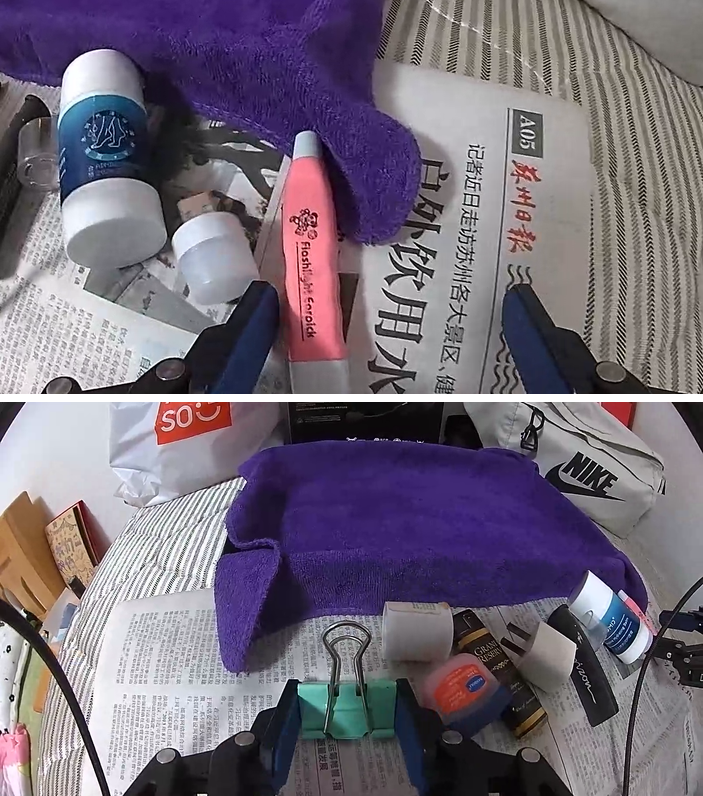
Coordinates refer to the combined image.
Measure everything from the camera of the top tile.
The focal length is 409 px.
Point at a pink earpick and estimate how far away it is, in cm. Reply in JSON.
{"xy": [312, 263], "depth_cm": 11.5}
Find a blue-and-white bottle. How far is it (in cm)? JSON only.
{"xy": [106, 165], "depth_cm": 10.1}
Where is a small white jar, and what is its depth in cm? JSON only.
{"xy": [212, 246], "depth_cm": 11.0}
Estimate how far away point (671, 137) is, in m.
0.179
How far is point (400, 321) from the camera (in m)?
0.122
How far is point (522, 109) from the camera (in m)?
0.158
